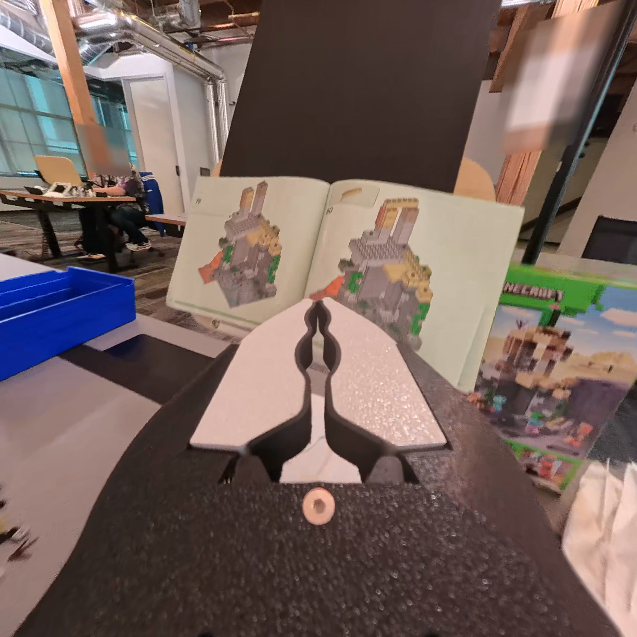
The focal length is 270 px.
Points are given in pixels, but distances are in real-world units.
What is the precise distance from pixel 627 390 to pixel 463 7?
428mm

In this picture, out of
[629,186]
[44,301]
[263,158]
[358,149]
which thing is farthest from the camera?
[629,186]

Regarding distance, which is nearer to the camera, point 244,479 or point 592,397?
point 244,479

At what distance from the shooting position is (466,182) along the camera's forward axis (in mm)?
257

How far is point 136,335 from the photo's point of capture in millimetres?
603

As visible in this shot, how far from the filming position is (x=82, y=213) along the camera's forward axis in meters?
3.006

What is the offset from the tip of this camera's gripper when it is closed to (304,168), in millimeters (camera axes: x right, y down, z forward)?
(-16, -164, 163)

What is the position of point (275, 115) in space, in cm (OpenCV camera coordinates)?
(-5.2, -24.6, 32.5)

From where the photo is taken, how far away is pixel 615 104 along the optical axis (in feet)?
13.084

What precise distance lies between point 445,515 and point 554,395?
0.365 metres

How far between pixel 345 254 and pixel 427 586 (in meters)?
0.246

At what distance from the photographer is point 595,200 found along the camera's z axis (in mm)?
3942

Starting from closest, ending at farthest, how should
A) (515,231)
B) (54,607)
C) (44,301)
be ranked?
(54,607) → (515,231) → (44,301)

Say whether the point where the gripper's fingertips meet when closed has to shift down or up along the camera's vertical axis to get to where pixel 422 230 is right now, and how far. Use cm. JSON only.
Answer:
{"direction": "up", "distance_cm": 7.5}

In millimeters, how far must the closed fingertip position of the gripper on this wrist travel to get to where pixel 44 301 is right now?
819

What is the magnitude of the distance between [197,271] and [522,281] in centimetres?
37.9

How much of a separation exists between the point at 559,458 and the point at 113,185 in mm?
4281

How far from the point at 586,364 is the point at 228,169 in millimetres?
476

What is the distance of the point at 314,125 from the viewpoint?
306 mm

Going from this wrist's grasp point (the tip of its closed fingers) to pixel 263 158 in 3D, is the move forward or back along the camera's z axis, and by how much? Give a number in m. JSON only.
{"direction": "forward", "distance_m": 0.182}

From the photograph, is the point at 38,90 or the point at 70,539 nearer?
the point at 70,539

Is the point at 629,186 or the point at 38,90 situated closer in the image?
the point at 629,186

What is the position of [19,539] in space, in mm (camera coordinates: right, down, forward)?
(-291, 215, 260)

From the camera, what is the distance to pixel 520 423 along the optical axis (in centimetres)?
33.1

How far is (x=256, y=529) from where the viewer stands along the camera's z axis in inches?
1.83

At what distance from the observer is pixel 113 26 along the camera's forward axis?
9.927 ft

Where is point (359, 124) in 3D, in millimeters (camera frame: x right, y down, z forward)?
(44, -210, 290)
